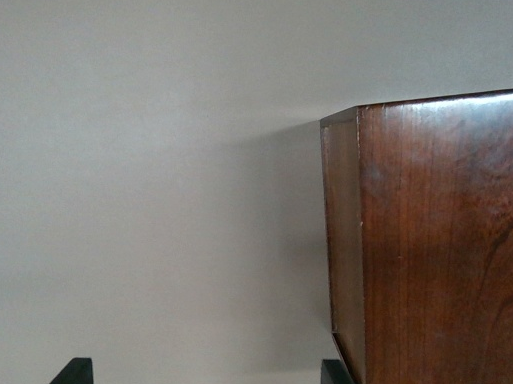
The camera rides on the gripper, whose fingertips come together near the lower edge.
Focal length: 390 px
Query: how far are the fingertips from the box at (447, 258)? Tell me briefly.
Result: Distance is 0.321 m.
